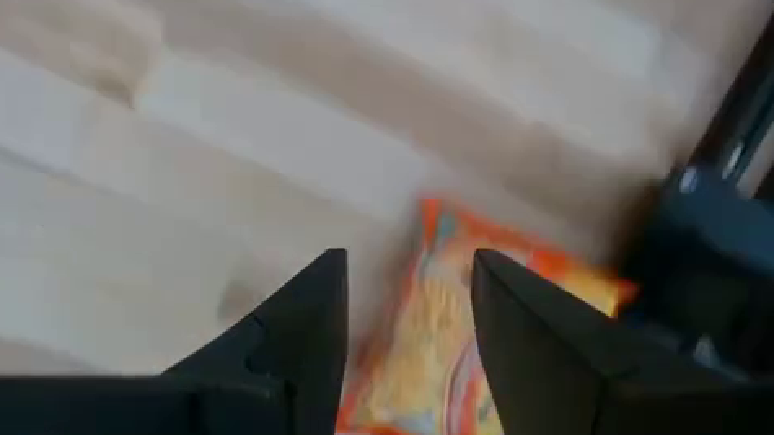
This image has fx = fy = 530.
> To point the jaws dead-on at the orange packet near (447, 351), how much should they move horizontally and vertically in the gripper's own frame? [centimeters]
right: 3.2 cm and down: 11.6 cm
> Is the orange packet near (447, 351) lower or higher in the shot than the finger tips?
lower
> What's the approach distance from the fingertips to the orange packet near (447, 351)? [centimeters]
roughly 12.3 cm
